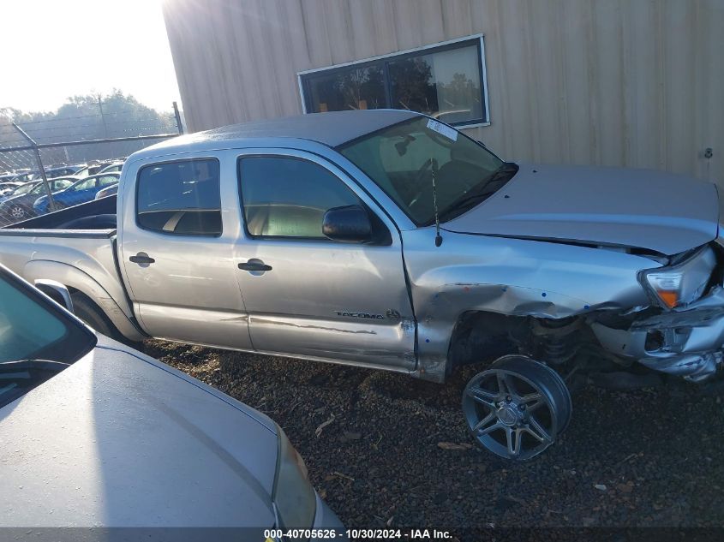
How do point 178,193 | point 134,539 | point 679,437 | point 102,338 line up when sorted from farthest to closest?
1. point 178,193
2. point 679,437
3. point 102,338
4. point 134,539

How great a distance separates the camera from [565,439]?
3316 millimetres

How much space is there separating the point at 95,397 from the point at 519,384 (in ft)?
7.20

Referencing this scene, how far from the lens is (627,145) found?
20.1 feet

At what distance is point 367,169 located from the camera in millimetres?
3559

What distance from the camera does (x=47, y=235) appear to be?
187 inches

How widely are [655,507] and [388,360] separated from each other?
5.12 ft

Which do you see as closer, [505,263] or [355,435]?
[505,263]

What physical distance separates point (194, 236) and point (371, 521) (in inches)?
86.6

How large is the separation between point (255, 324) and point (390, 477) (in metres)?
1.37

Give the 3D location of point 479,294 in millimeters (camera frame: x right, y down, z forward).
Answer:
(619, 122, 3068)

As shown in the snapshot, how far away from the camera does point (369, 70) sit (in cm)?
750

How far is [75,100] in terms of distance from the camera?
178 feet

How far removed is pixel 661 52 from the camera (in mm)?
5727

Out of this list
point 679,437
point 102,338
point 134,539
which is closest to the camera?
point 134,539

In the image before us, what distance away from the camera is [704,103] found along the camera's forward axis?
5.67 meters

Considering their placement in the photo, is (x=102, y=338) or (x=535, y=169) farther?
(x=535, y=169)

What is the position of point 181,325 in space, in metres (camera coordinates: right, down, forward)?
(-1.33, 0.40, 4.29)

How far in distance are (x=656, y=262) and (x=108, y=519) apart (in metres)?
2.48

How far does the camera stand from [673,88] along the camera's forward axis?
577 cm

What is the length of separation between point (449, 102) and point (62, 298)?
5.37m

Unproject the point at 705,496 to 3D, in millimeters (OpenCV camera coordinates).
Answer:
(1617, 1061, 2738)
